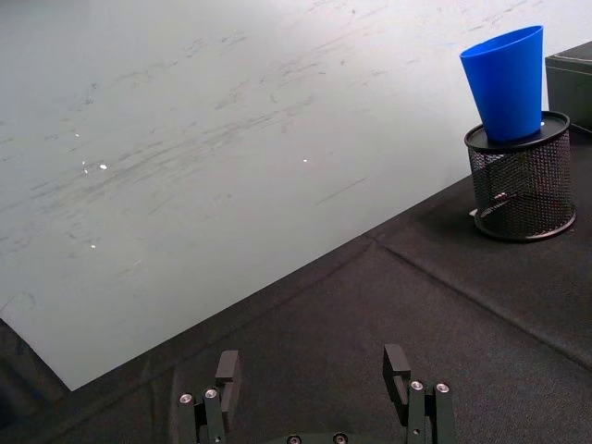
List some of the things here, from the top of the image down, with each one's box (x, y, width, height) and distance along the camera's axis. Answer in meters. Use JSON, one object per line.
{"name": "blue plastic cup", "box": [461, 26, 82, 116], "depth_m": 0.294}
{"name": "dark gray box", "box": [546, 42, 46, 90], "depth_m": 0.480}
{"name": "black mesh pen holder", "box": [465, 112, 110, 129], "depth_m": 0.324}

